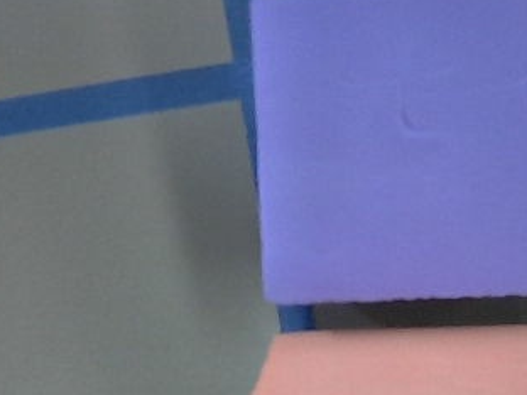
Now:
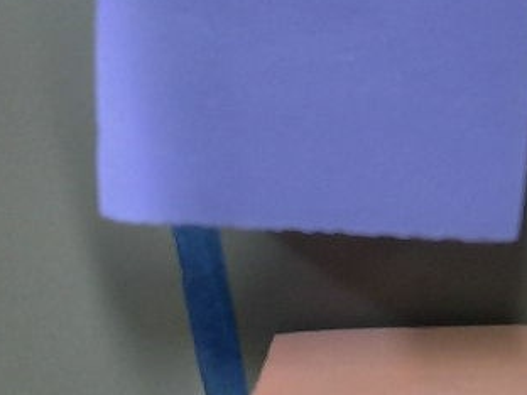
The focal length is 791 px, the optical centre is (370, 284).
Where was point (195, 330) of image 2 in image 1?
hidden
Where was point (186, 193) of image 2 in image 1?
[315, 272]
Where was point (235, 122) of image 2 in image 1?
[349, 224]
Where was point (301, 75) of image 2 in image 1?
[393, 192]
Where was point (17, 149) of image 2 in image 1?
[162, 233]
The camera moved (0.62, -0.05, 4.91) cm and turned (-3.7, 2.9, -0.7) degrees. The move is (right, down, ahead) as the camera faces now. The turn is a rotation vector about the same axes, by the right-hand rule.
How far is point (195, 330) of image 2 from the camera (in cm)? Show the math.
In image 1: hidden, so can't triangulate
Depth ≈ 17.5 cm
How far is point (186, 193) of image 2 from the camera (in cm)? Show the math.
In image 1: (315, 272)
Lens distortion: small
Without the rotation = (315, 272) rotated by (3.7, -2.9, 0.7) degrees = (275, 220)
Disparity in x = 275 - 186 = 89 px
Pixels from centre = 275 - 370 = -95 px
Depth = (focal length · move right - pixels from centre · move ahead) / disparity = (791 · 0.62 - (-95) · 4.91) / 89 = (490.42 - (-466.45)) / 89 = 956.87 / 89 = 10.8 cm
